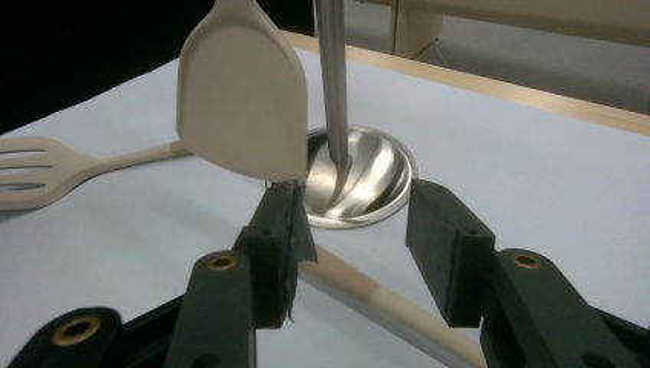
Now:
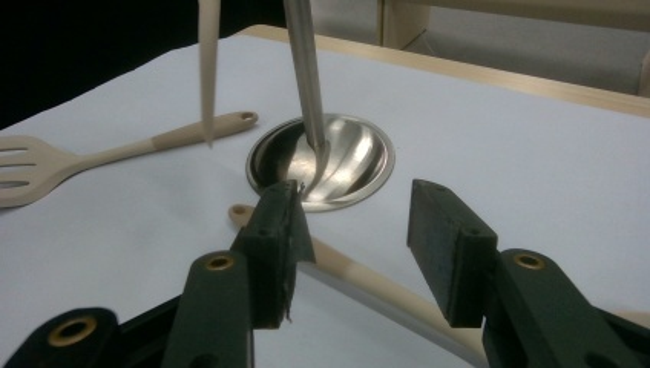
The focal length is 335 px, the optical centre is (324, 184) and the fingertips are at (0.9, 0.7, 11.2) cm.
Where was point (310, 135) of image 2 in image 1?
[333, 148]
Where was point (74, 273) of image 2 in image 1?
[83, 277]
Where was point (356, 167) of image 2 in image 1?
[376, 183]
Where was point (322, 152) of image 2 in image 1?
[343, 167]
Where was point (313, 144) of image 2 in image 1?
[336, 158]
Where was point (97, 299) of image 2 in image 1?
[102, 300]
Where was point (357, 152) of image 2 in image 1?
[377, 166]
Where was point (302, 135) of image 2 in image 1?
[323, 148]
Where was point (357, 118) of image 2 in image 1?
[377, 131]
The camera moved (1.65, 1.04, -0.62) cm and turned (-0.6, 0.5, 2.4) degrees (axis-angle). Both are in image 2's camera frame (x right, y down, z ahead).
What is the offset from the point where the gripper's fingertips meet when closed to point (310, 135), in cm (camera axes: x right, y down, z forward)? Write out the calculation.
In image 1: (333, 148)
Lens distortion: small
Corrected for the turn = (333, 148) rotated by (0.6, -0.5, -2.4) degrees = (328, 144)
Parallax in x = 328 − 310 = 18 px
Pixels from centre = 328 − 324 = 4 px
Depth = (focal length × move right − pixels from centre × move ahead) ÷ parallax = (335 × 1.65 − 4 × (-0.62)) ÷ 18 = (552.75 − (-2.48)) ÷ 18 = 555.23 ÷ 18 = 30.8 cm
Right of the camera = (x − centre x) × depth ÷ focal length = (310 − 324) × 30.8 ÷ 335 = -1.3 cm
Down from the camera = (y − centre y) × depth ÷ focal length = (135 − 184) × 30.8 ÷ 335 = -4.5 cm
From the fingertips = (right, down, depth) − fingertips = (-1.3, -4.5, 30.8) − (0.9, 0.7, 11.2) = (-2.2, -5.2, 19.6) cm
Between the fingers? no
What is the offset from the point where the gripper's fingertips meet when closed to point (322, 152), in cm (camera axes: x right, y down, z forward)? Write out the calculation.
In image 1: (343, 167)
Lens distortion: small
Corrected for the turn = (343, 167) rotated by (0.6, -0.5, -2.4) degrees = (339, 163)
Parallax in x = 339 − 322 = 17 px
Pixels from centre = 339 − 324 = 15 px
Depth = (focal length × move right − pixels from centre × move ahead) ÷ parallax = (335 × 1.65 − 15 × (-0.62)) ÷ 17 = (552.75 − (-9.3)) ÷ 17 = 562.05 ÷ 17 = 33.1 cm
Right of the camera = (x − centre x) × depth ÷ focal length = (322 − 324) × 33.1 ÷ 335 = -0.2 cm
Down from the camera = (y − centre y) × depth ÷ focal length = (152 − 184) × 33.1 ÷ 335 = -3.2 cm
From the fingertips = (right, down, depth) − fingertips = (-0.2, -3.2, 33.1) − (0.9, 0.7, 11.2) = (-1.1, -3.9, 21.9) cm
Between the fingers? no
